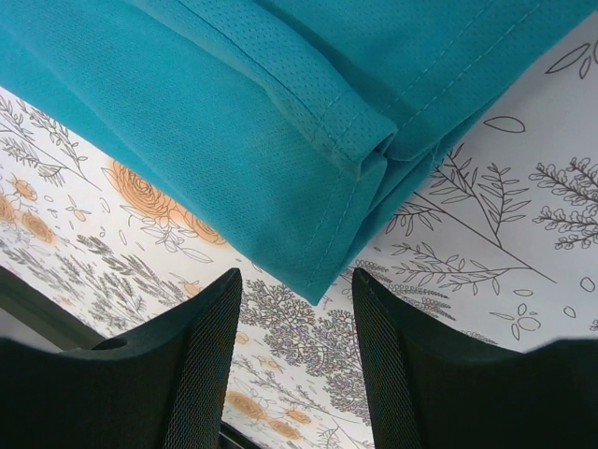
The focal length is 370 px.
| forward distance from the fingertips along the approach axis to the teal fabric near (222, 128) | 0.036 meters |
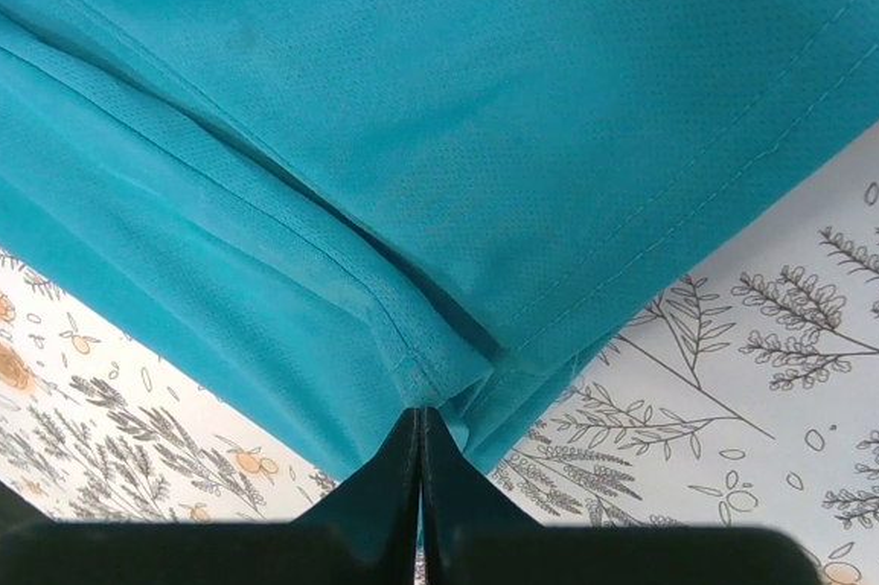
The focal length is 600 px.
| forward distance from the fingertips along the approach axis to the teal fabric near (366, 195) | 0.052 meters |
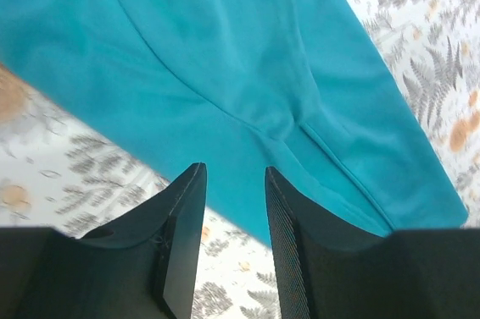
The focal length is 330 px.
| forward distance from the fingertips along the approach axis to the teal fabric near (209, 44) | 0.124 meters |
